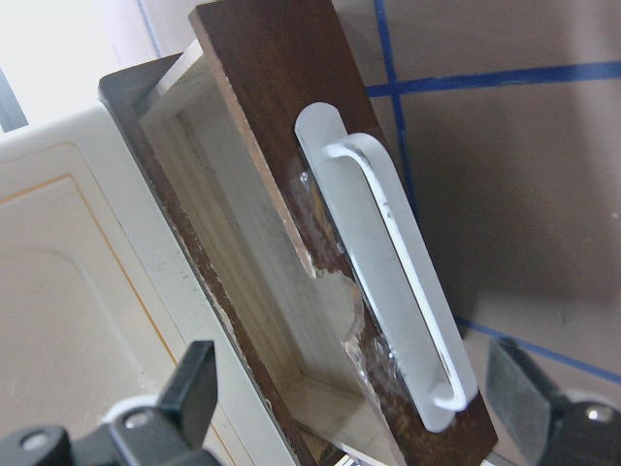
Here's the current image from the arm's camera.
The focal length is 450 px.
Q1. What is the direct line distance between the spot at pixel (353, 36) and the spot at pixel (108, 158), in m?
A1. 0.219

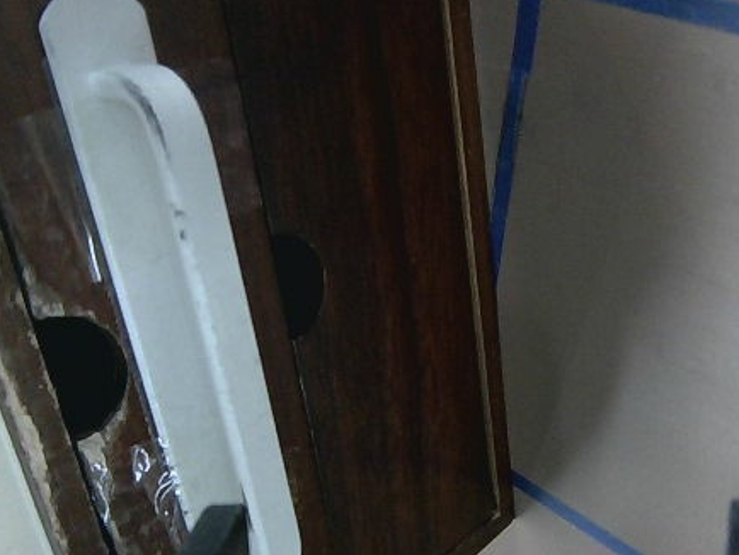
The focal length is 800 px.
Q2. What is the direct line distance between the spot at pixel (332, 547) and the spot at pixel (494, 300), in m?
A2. 0.127

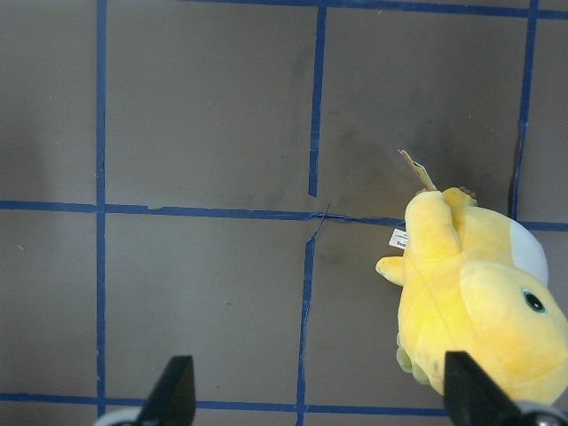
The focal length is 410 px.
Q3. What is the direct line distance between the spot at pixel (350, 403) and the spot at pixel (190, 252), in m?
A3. 0.263

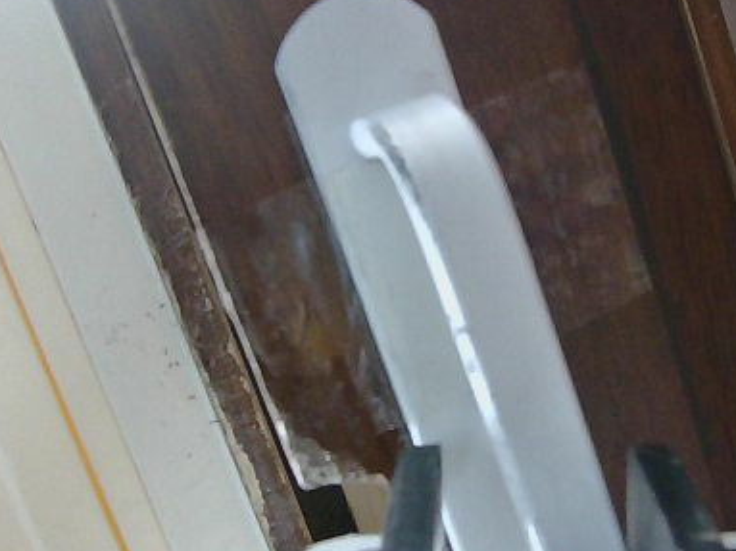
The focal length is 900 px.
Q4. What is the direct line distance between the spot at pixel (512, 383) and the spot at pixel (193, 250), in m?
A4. 0.159

